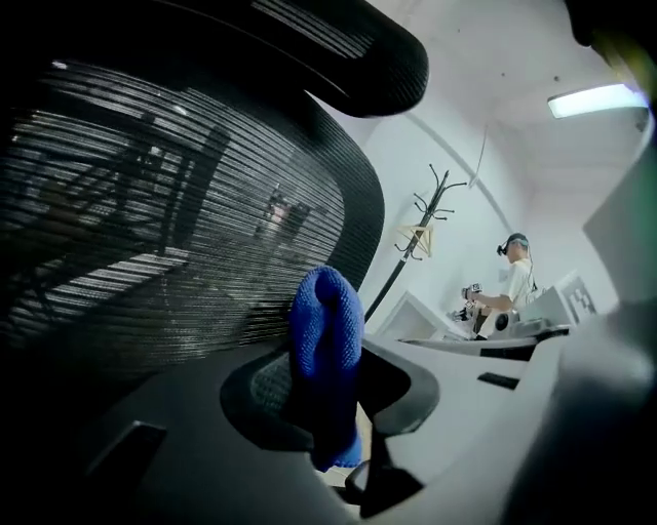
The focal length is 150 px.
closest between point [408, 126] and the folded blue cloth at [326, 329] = folded blue cloth at [326, 329]
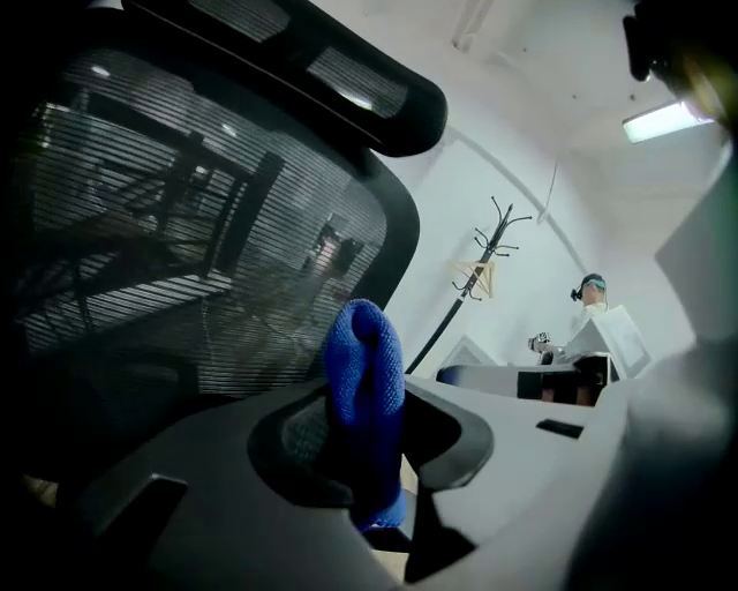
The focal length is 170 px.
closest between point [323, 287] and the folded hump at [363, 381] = folded hump at [363, 381]
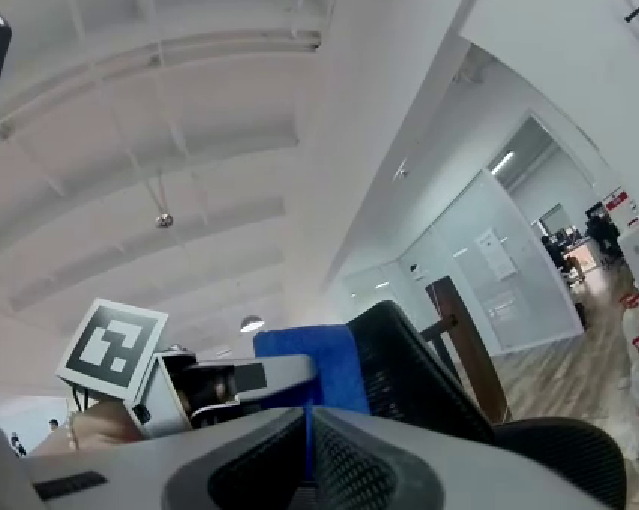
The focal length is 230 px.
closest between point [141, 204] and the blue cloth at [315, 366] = blue cloth at [315, 366]
